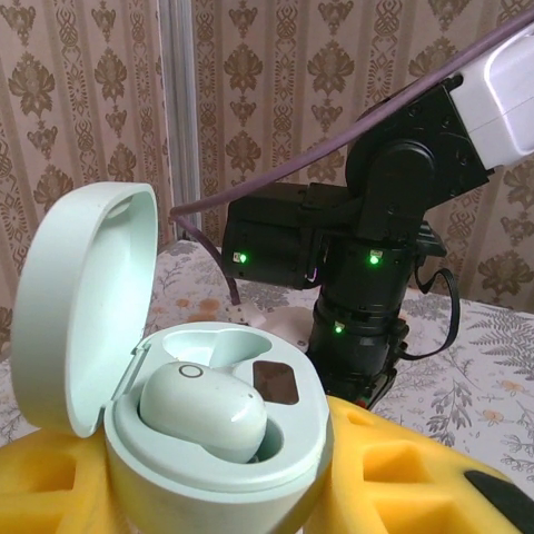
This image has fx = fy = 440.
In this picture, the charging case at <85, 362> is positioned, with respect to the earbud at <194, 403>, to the left.
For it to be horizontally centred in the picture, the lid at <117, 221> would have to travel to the right.
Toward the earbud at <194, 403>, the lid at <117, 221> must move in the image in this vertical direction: down.
